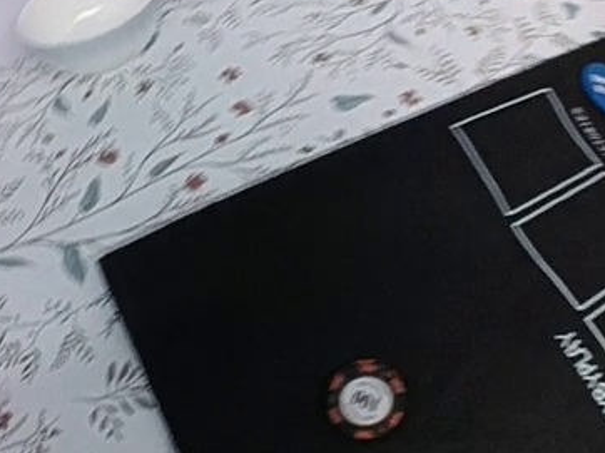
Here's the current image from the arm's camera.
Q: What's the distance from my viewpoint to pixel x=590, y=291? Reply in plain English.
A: Maybe 32.3 centimetres.
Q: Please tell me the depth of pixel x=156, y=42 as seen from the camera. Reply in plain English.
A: Estimated at 46.9 centimetres.
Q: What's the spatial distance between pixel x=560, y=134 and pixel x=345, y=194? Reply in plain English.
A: About 17.2 centimetres, straight-line.
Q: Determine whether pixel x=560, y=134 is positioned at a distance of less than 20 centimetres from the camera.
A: no
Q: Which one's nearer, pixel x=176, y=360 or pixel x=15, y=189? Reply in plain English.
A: Going with pixel x=176, y=360.
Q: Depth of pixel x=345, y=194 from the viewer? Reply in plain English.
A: Approximately 35.3 centimetres.
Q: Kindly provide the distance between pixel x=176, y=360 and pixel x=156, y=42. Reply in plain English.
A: Somewhere around 29.3 centimetres.
